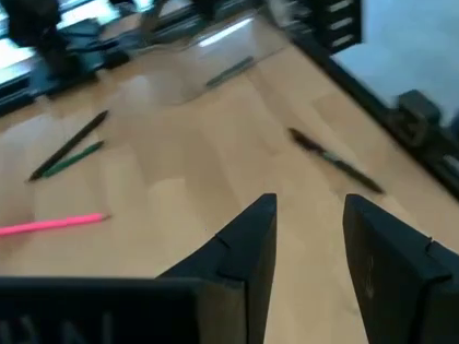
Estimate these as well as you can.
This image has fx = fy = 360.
Q: Toward the pink crayon near (39,225): must the black pen near (302,140) shift left or right in the frame?
A: left
Q: To bring the pink crayon near (39,225) over to the black pen near (302,140), does the robot need to move it down or up in the image?
A: up
